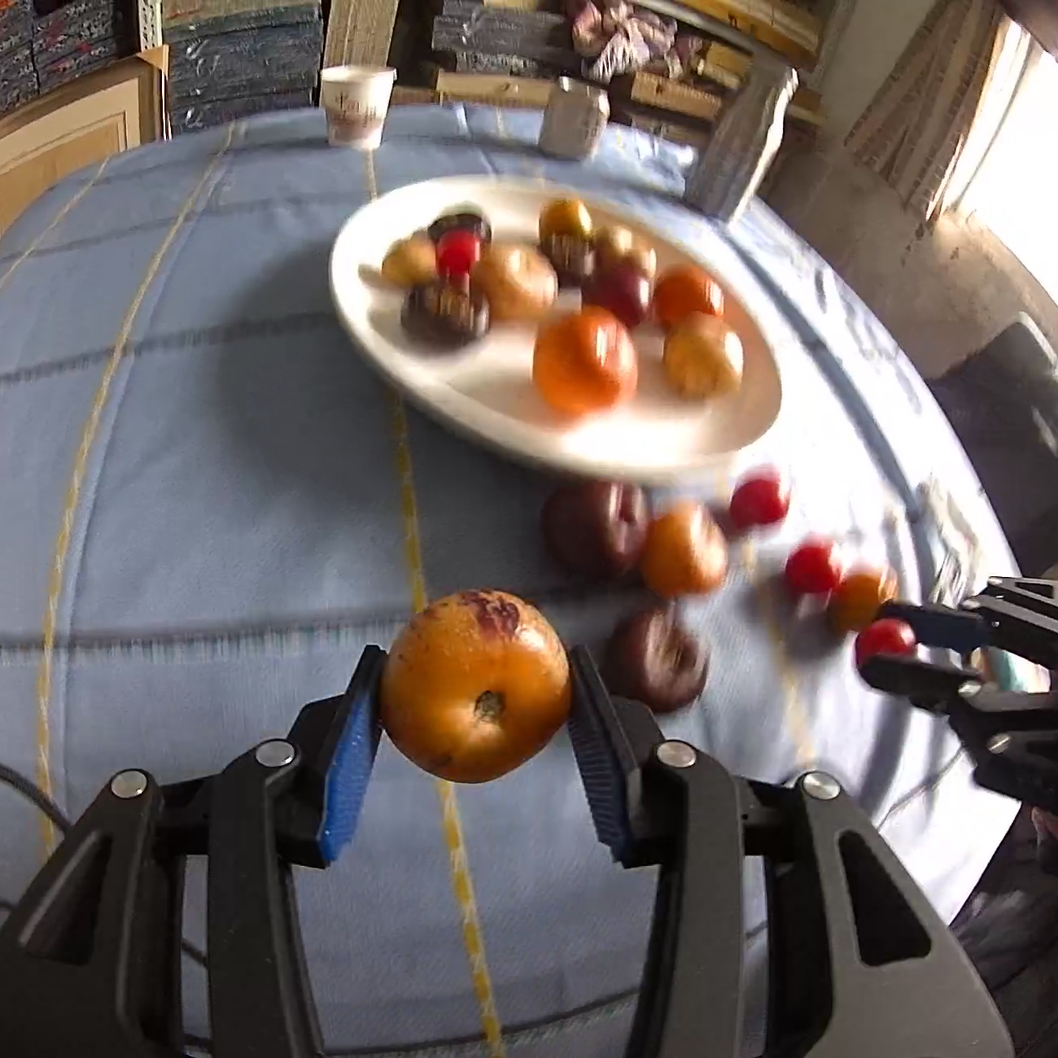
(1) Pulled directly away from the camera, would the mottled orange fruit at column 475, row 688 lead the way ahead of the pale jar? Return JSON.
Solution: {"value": "no"}
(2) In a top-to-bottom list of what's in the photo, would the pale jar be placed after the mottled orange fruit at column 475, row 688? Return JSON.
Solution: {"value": "no"}
